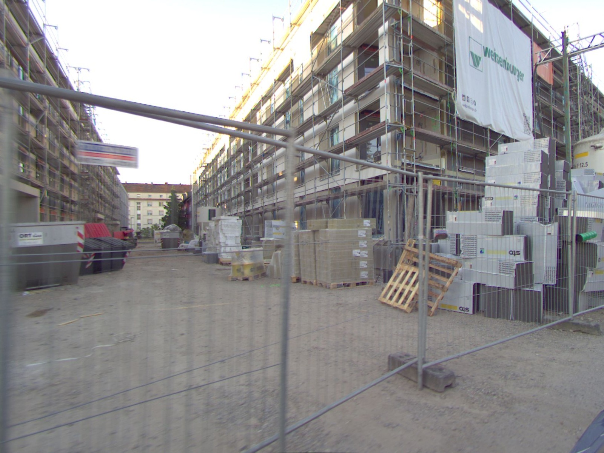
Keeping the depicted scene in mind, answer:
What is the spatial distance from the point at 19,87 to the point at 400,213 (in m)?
13.6

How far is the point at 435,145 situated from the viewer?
55.3 ft

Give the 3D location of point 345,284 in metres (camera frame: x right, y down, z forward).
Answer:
(1.07, 1.36, 9.21)

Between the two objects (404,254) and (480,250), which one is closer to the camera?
(480,250)

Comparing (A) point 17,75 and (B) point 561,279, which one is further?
(B) point 561,279

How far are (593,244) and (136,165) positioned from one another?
23.0ft

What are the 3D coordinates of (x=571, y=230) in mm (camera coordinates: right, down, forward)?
(4461, 68, 6043)

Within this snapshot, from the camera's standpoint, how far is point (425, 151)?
1725 centimetres

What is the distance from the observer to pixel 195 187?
6987 cm

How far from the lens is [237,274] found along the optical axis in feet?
37.9

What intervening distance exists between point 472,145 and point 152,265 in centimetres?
1517

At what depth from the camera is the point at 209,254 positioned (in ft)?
56.4

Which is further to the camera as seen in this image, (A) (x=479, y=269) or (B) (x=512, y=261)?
(A) (x=479, y=269)

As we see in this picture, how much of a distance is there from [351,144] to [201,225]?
1531 cm

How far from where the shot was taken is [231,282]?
1051 cm

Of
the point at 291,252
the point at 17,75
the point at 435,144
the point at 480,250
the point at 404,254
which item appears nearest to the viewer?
the point at 17,75

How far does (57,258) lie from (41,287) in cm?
115

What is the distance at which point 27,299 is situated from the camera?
8.58 meters

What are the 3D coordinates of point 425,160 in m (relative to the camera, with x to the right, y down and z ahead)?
(5.70, -2.95, 17.04)

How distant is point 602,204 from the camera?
23.5 ft

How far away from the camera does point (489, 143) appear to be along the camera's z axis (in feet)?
63.2

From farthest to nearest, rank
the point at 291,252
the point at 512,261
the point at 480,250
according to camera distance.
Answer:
the point at 291,252
the point at 480,250
the point at 512,261

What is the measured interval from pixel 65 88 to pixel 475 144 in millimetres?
17491
